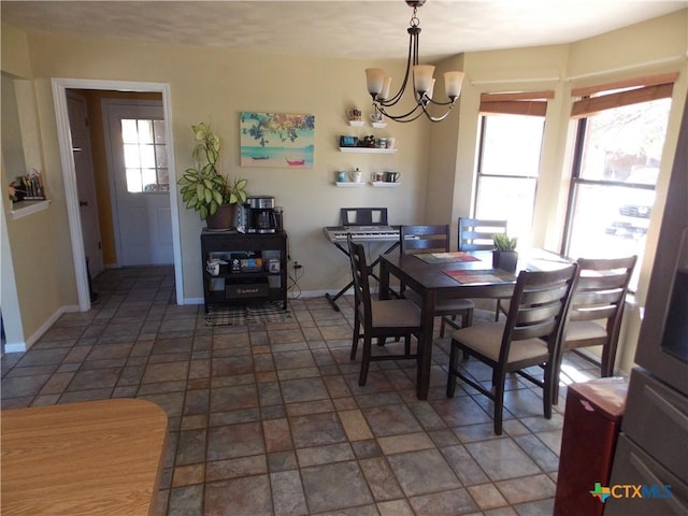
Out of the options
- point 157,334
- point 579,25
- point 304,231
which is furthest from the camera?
point 304,231

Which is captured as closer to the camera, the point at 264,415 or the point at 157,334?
the point at 264,415

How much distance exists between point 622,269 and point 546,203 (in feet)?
4.40

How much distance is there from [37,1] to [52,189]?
1.62m

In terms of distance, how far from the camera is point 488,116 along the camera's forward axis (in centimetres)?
393

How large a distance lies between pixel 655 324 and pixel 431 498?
1246mm

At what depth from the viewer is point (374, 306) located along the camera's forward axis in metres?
2.96

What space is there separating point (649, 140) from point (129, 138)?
528 cm

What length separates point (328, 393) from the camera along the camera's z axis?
2.74m

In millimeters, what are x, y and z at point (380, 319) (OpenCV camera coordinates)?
(233, 400, 2811)

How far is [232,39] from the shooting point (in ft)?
11.5

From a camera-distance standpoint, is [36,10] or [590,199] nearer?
[36,10]

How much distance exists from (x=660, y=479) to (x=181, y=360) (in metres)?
2.85

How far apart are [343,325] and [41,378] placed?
2.24m

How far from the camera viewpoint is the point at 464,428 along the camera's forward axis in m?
2.42

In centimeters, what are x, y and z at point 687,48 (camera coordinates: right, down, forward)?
(203, -124, 257)

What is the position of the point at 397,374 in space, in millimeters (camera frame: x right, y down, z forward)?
(368, 807, 3004)

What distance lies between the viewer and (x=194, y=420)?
8.00ft

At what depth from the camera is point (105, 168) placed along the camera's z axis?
17.4ft

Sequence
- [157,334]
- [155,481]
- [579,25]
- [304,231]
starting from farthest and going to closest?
1. [304,231]
2. [157,334]
3. [579,25]
4. [155,481]

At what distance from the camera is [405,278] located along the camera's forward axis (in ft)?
9.17

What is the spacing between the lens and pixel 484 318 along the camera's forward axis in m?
4.05

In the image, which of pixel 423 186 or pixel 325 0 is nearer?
pixel 325 0
